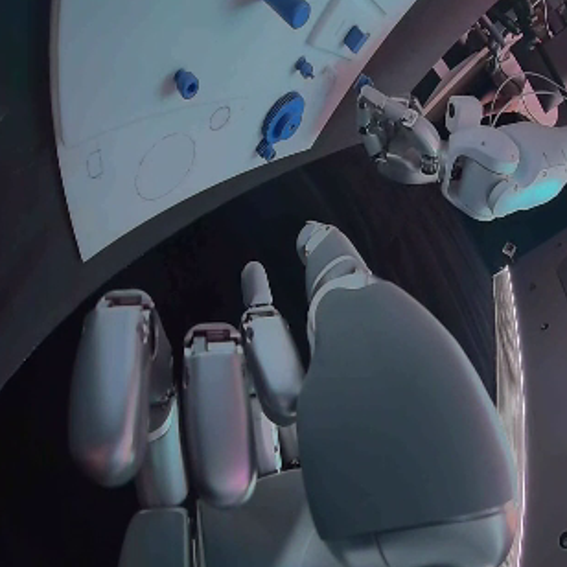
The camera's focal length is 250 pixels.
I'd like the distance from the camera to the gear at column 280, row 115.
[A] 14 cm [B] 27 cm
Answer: B
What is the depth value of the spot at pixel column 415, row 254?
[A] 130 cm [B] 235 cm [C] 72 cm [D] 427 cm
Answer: A
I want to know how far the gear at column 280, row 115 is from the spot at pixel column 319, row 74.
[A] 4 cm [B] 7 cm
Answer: B
